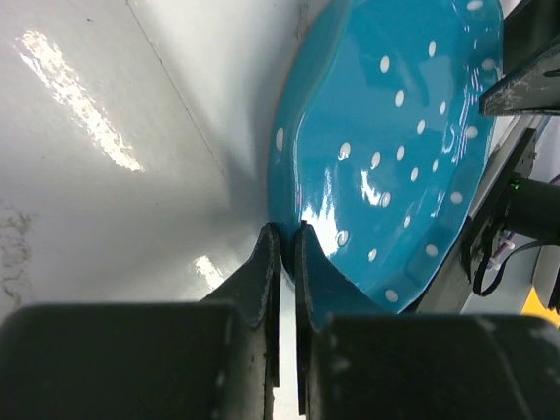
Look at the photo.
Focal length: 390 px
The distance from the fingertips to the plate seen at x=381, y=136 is 7.5 cm.
